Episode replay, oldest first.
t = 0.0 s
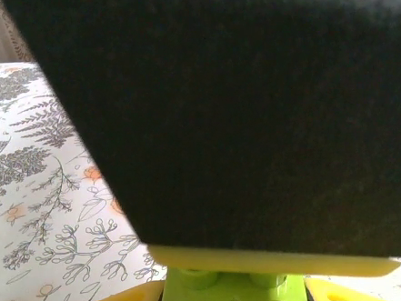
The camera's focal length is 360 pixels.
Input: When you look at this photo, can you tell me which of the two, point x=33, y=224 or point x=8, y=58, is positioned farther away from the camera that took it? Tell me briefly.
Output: Point x=8, y=58, I'd say.
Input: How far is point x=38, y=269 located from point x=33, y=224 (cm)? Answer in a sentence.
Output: My estimate is 5 cm.
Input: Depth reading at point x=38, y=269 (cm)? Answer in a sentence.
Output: Its depth is about 22 cm.
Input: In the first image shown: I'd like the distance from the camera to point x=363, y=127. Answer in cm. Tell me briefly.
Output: Somewhere near 3 cm.
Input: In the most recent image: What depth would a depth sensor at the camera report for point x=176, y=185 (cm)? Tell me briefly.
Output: Roughly 4 cm from the viewpoint.
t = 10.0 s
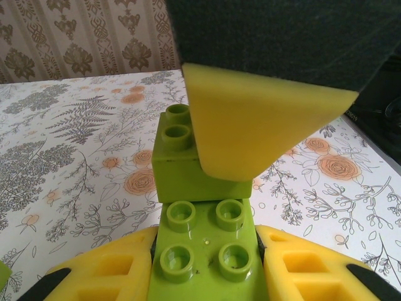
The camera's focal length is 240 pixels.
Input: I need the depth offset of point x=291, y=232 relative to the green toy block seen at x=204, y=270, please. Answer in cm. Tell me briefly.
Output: Something like 13 cm.
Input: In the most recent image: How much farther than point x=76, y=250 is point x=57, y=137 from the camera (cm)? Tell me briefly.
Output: Estimated 14 cm.
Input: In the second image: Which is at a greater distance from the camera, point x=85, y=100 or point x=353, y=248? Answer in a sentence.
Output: Point x=85, y=100 is the more distant one.
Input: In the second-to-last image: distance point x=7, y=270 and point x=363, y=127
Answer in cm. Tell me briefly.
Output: Looks like 25 cm.
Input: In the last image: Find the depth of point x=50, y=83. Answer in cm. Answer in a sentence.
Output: It's 51 cm away.
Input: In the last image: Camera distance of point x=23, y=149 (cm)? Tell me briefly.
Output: Estimated at 32 cm.
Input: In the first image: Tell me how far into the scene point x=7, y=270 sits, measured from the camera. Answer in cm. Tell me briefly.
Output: Roughly 22 cm from the viewpoint.
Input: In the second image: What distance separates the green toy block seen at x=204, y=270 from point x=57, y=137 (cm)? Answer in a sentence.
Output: The distance is about 34 cm.
